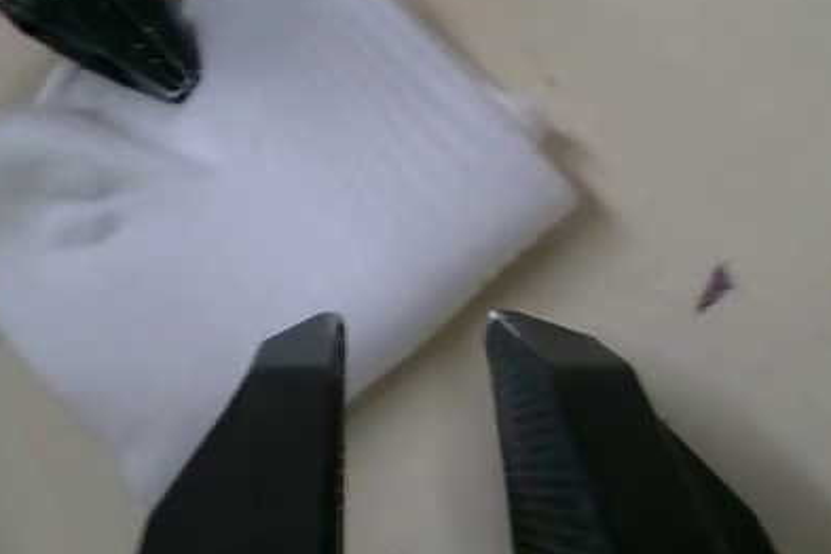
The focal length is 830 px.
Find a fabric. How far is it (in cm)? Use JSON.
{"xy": [343, 172], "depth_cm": 14.3}
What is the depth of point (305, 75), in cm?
15.6
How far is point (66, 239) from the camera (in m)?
0.163
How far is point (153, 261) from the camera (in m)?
0.154
